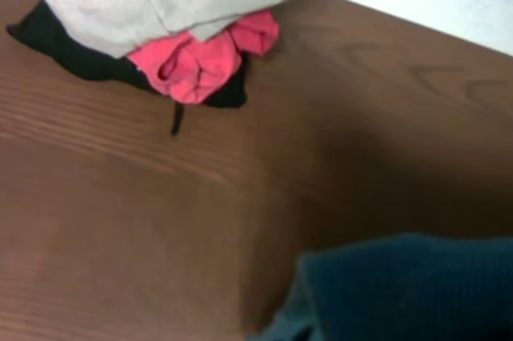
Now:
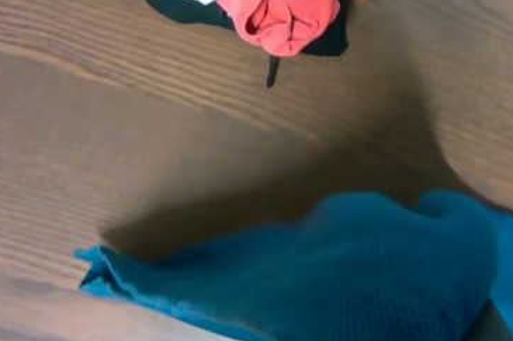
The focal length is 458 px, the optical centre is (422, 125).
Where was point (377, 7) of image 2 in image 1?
[271, 69]
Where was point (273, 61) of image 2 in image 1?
[177, 112]
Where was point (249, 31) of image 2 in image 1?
[161, 78]
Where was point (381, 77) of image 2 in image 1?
[277, 125]
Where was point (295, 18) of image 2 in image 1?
[202, 70]
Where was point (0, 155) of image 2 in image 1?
out of view
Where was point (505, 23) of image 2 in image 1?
[381, 80]
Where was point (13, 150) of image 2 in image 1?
out of view
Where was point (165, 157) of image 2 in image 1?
[64, 203]
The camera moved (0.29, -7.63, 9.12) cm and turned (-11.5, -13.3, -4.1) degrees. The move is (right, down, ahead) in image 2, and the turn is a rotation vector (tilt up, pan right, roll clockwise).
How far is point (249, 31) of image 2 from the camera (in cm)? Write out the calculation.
In image 1: (161, 78)
Lens distortion: small
Corrected for the turn = (161, 78) rotated by (11.5, 13.3, 4.1) degrees = (287, -23)
Parallax in y = -23 - 31 = -54 px
Pixels from centre = -23 - 125 = -148 px
Depth = (focal length * move down - pixels from centre * move ahead) / parallax = (458 * (-7.63) - (-148) * 9.12) / (-54) = (-3494.54 - (-1349.76)) / (-54) = -2144.78 / (-54) = 39.7 cm
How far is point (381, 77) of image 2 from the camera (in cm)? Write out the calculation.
In image 1: (277, 125)
Lens distortion: small
Corrected for the turn = (277, 125) rotated by (11.5, 13.3, 4.1) degrees = (390, 27)
Parallax in y = 27 - 77 = -50 px
Pixels from centre = 27 - 125 = -98 px
Depth = (focal length * move down - pixels from centre * move ahead) / parallax = (458 * (-7.63) - (-98) * 9.12) / (-50) = (-3494.54 - (-893.76)) / (-50) = -2600.78 / (-50) = 52.0 cm
